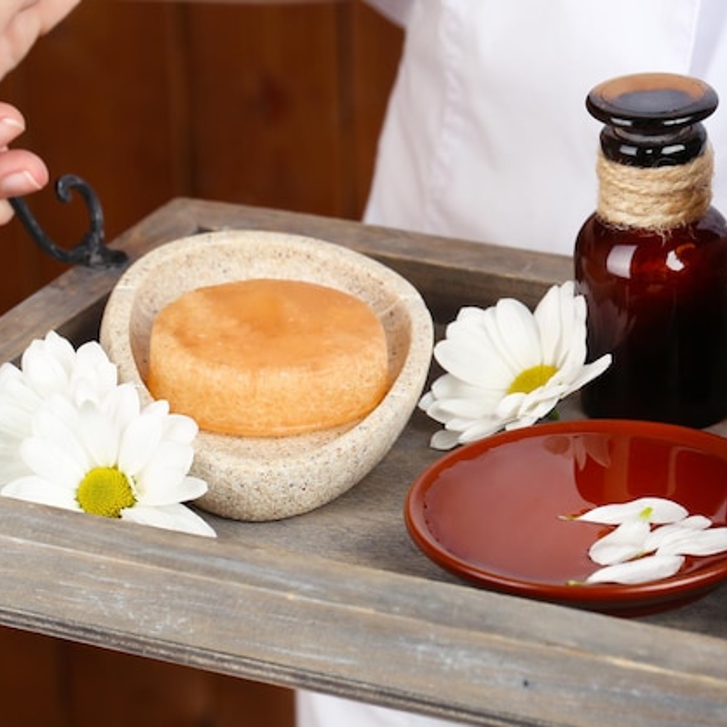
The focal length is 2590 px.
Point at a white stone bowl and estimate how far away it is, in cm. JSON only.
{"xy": [278, 457], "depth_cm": 86.3}
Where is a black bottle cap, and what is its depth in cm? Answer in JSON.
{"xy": [652, 117], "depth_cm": 86.8}
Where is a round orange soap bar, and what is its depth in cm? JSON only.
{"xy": [267, 358], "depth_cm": 88.9}
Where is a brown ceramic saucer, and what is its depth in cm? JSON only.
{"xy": [576, 476], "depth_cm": 85.3}
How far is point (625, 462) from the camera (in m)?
0.860
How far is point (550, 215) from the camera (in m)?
1.068
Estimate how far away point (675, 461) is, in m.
0.857
